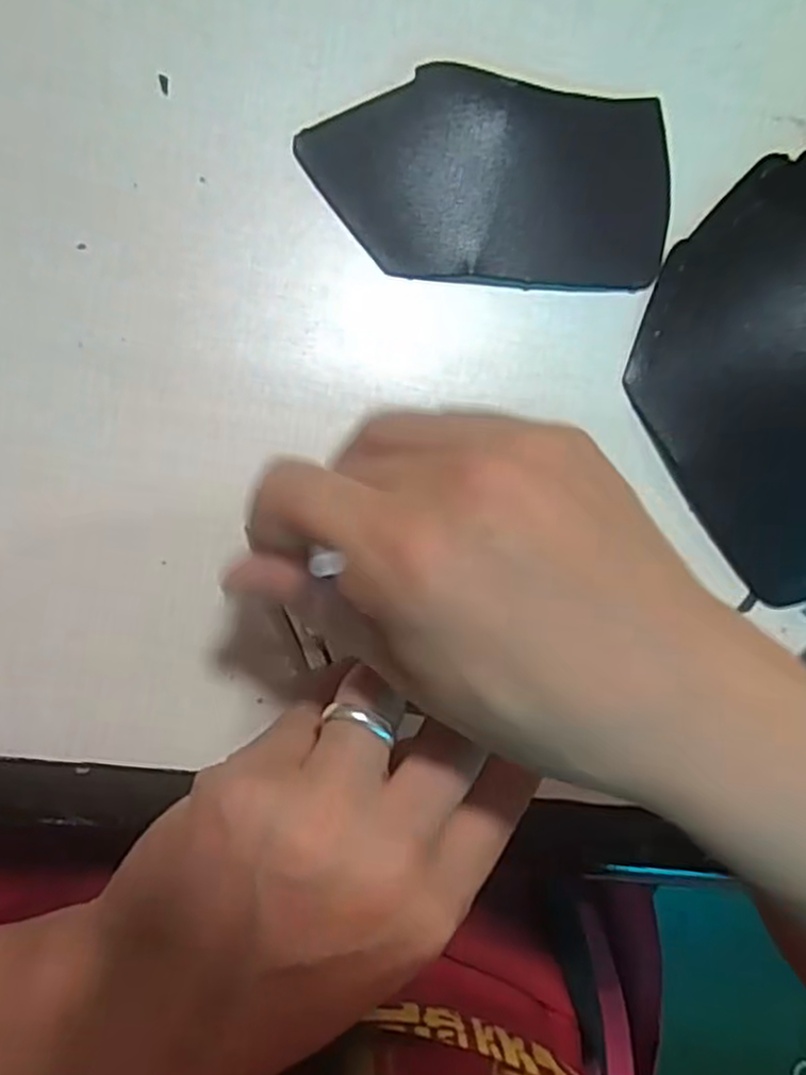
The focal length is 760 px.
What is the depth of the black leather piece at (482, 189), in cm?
27.3
